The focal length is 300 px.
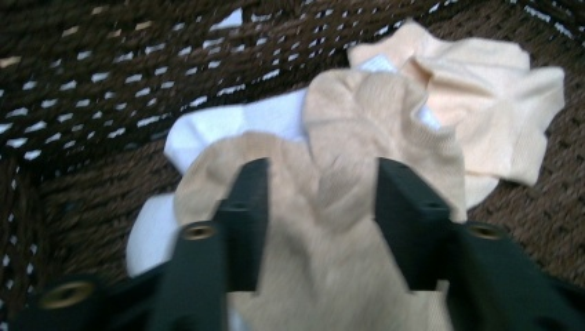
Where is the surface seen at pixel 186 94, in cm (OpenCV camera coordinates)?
(-6.3, -4.2, 17.7)

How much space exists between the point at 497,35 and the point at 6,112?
1.046 ft

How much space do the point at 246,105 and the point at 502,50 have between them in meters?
0.181

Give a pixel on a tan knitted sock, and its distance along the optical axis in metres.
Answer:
[345, 228], 0.121 metres

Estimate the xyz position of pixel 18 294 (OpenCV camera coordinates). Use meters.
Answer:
(-0.103, 0.048, 0.112)

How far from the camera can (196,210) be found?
12.7 centimetres

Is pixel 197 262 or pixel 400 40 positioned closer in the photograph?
pixel 197 262

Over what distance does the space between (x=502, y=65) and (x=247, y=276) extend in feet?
0.701

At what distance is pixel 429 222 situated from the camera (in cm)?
7.1

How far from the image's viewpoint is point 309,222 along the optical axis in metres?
0.122

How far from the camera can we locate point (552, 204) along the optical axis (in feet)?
0.562

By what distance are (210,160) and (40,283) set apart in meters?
0.088

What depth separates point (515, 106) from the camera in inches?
7.09

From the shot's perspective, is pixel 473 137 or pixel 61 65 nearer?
pixel 61 65

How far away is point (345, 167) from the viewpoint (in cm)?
14.0

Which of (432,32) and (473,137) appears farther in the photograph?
(432,32)

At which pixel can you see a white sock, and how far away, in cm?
(235, 124), 18.2 cm

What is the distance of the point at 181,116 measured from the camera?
0.191m

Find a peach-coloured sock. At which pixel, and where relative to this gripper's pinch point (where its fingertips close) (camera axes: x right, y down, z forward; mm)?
(482, 109), offset (105, -41, 66)

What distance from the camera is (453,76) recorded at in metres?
0.180
